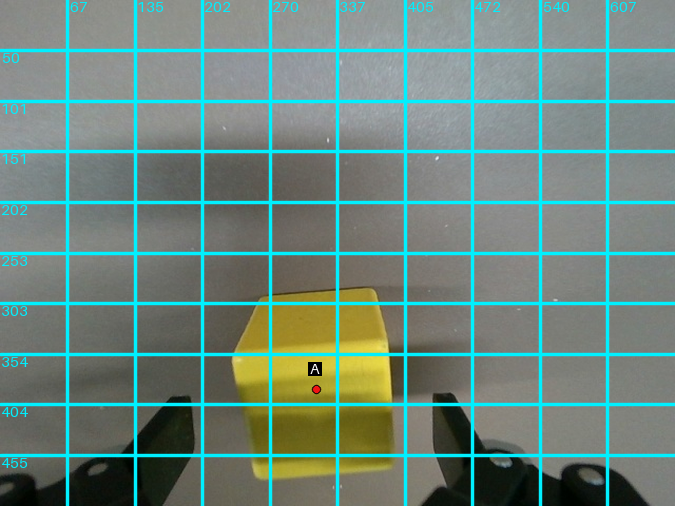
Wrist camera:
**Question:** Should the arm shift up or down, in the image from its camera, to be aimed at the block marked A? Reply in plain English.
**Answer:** In image space, the end effector points at the block marked A after moving up.

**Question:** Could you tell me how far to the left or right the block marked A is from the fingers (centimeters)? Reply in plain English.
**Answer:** Compared with the fingertips, the block marked A sits off to the side by 0.3 cm right.

